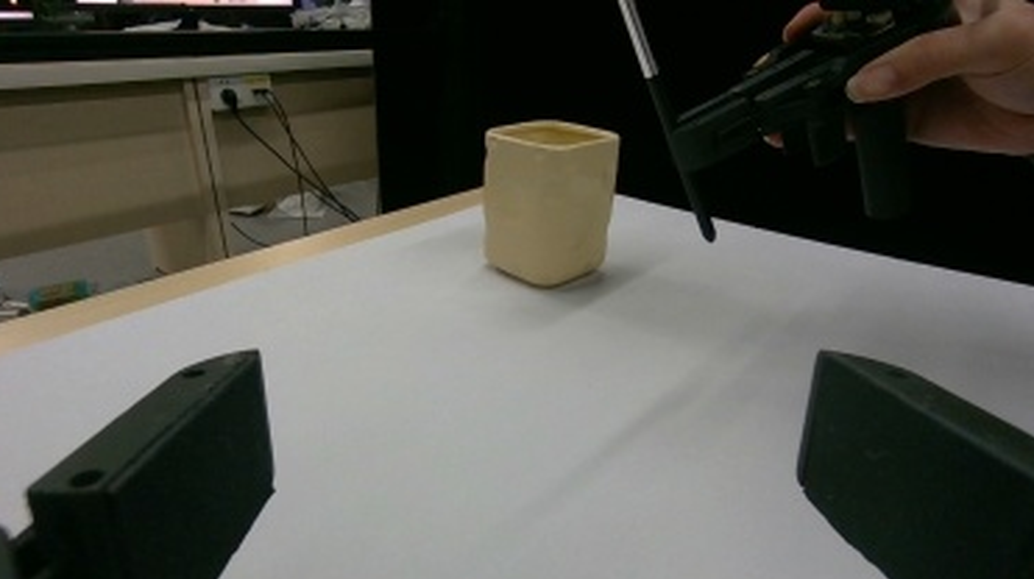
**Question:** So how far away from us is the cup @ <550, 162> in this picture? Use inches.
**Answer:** Around 16.8 in.

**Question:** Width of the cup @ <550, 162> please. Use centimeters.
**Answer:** 10.0 cm or so.

